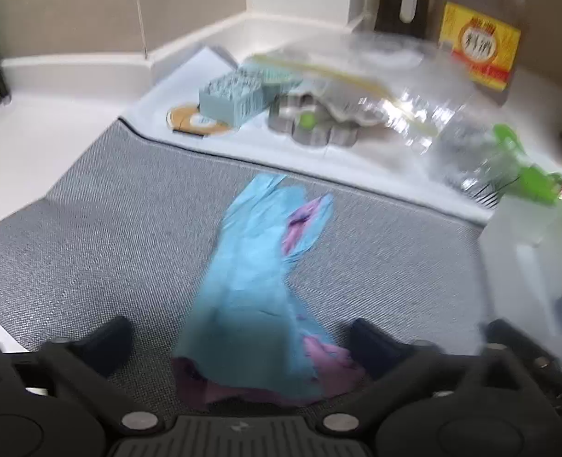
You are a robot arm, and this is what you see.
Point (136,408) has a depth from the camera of 6.0cm.
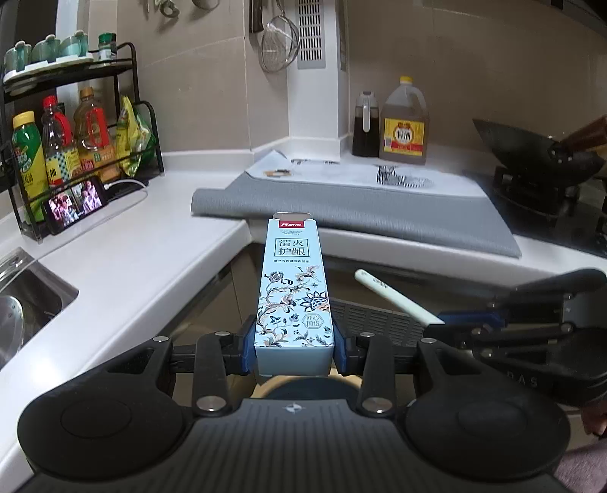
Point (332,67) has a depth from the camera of 66.1cm.
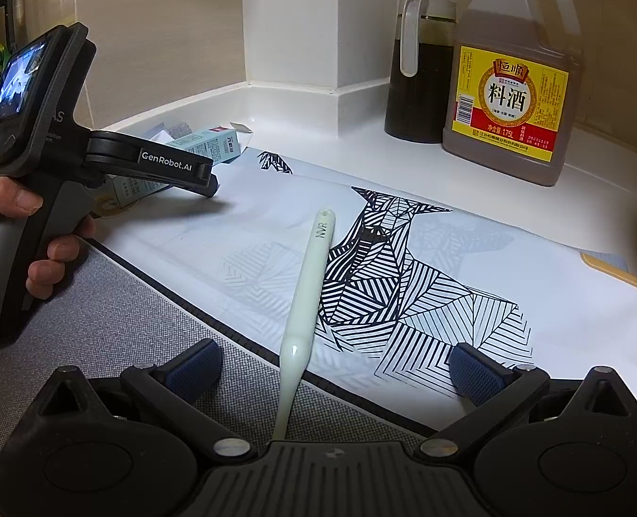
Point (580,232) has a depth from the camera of 24.9cm.
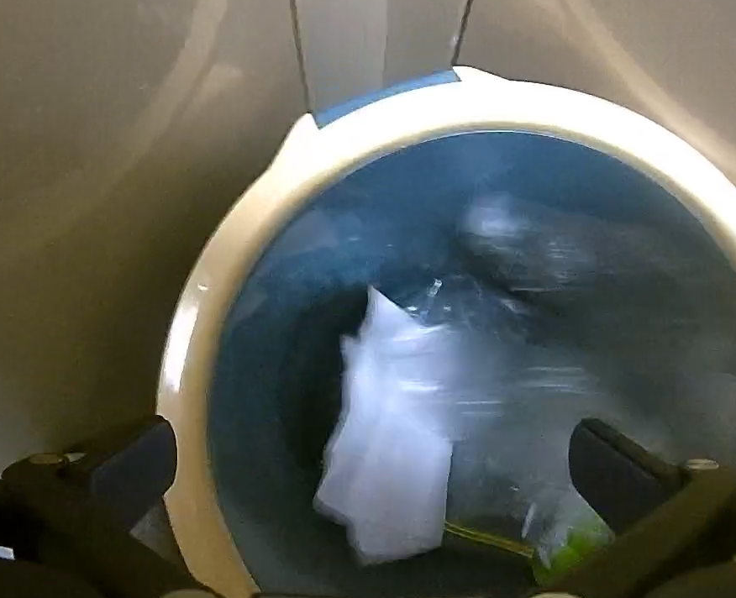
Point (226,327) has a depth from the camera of 25.6cm.
